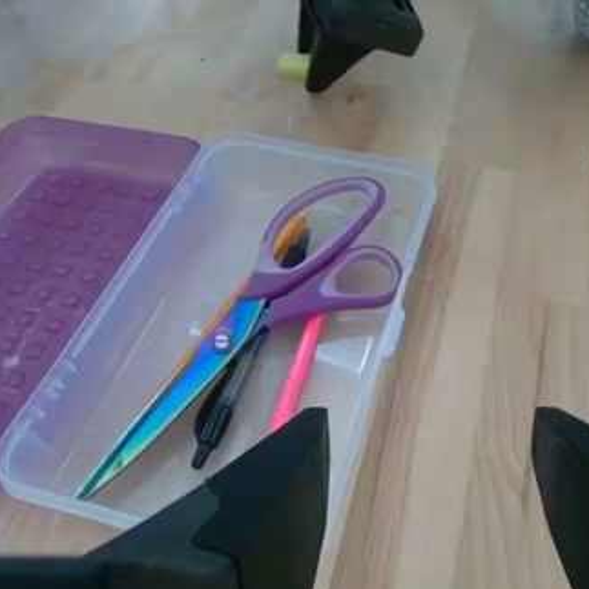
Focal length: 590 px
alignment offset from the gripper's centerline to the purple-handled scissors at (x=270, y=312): Left: 6.3cm, then down: 3.2cm.
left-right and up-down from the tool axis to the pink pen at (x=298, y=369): Left: 4.9cm, then down: 5.5cm.
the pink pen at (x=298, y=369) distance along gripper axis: 16.0cm.
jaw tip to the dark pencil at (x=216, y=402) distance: 17.6cm.
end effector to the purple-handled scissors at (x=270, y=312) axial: 17.3cm.
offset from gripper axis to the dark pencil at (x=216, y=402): Left: 8.4cm, then down: 6.3cm.
